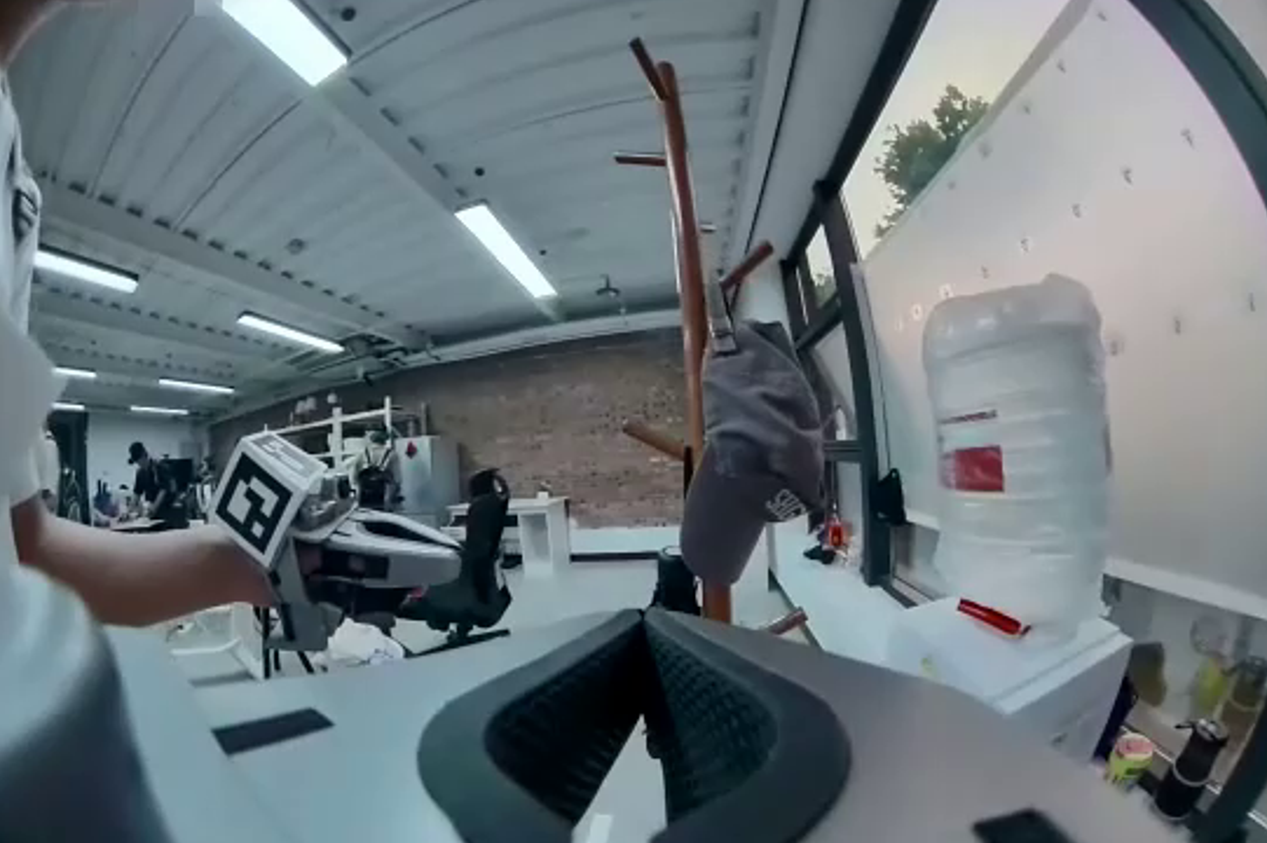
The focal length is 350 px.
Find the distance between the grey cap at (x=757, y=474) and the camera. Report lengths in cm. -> I'd say 29.1cm.
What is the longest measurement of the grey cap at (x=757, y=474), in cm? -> Estimated 24.6cm.
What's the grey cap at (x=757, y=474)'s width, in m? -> 0.099m
